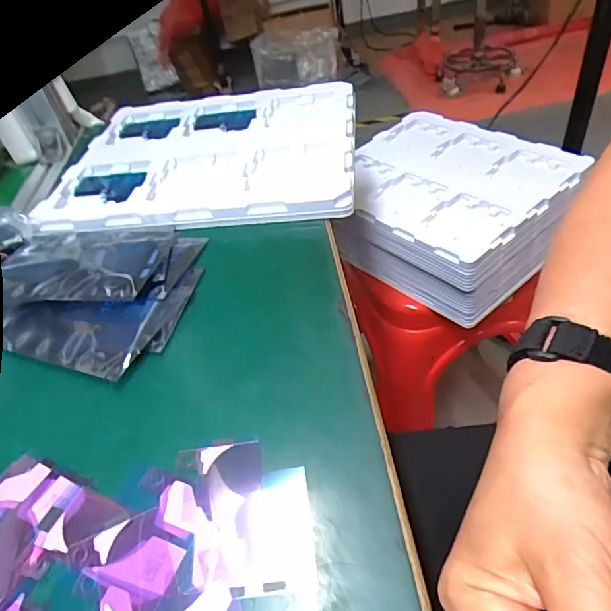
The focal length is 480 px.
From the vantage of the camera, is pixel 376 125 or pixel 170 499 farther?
pixel 376 125

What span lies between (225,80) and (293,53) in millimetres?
423

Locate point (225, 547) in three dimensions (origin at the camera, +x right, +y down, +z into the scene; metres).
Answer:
(-0.039, 0.120, 0.240)

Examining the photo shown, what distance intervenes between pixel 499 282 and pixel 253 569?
52.9cm

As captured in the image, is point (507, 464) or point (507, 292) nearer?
point (507, 464)

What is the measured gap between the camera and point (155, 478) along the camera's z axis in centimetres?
27.1

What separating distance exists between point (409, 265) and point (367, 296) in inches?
4.65

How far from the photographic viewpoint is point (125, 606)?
22.5 cm

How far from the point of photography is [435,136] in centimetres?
80.9

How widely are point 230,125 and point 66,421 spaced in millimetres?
391

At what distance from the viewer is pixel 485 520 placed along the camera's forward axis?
199 mm

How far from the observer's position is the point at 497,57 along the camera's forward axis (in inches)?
91.51

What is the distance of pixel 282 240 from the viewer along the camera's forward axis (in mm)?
434

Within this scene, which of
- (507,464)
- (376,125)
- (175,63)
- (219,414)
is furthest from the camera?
(175,63)

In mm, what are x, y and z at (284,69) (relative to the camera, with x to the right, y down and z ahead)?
(-98, -1116, 2294)

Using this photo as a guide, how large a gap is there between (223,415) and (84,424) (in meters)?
0.089

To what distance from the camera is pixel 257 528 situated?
0.245 metres

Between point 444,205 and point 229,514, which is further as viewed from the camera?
point 444,205

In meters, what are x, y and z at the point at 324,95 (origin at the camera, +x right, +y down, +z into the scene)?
(0.024, -0.266, 0.613)

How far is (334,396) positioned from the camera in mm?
300

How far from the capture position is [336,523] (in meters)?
0.242

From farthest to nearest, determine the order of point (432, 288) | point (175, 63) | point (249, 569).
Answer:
1. point (175, 63)
2. point (432, 288)
3. point (249, 569)

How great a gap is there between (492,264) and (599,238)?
1.138 ft
